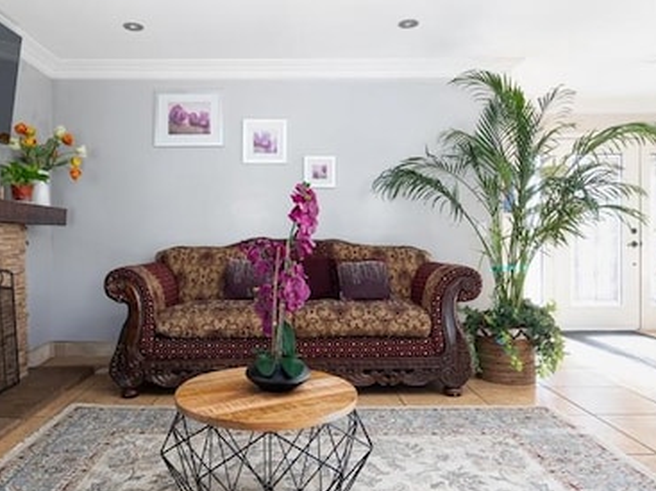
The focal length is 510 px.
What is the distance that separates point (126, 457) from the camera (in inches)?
87.1

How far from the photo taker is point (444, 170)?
4.17m

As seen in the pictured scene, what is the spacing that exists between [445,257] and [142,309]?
2.43 metres

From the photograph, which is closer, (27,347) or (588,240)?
(27,347)

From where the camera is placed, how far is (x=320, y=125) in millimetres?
4099

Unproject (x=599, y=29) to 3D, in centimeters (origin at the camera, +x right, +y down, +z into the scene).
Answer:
(184, -149, 365)

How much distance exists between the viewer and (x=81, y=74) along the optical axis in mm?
3899

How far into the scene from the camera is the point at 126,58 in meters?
3.81

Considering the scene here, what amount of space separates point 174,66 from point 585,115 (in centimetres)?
422

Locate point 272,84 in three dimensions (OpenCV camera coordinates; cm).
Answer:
(-47, -130, 406)

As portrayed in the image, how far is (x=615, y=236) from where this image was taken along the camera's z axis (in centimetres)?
552

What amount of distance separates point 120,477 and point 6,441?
80cm

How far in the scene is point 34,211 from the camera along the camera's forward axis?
323 cm

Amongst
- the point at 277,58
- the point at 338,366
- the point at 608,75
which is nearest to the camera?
the point at 338,366

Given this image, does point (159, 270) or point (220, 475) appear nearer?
point (220, 475)

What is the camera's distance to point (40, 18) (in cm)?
313

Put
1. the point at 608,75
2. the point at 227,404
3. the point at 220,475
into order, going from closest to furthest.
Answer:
the point at 227,404, the point at 220,475, the point at 608,75

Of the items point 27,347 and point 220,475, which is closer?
point 220,475

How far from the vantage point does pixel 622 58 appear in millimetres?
4247

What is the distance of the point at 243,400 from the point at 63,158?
3.11m

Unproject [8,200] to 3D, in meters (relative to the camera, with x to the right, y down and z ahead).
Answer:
(-1.97, -0.27, 2.93)

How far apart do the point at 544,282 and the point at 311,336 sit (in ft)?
10.8

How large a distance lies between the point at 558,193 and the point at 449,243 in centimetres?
92
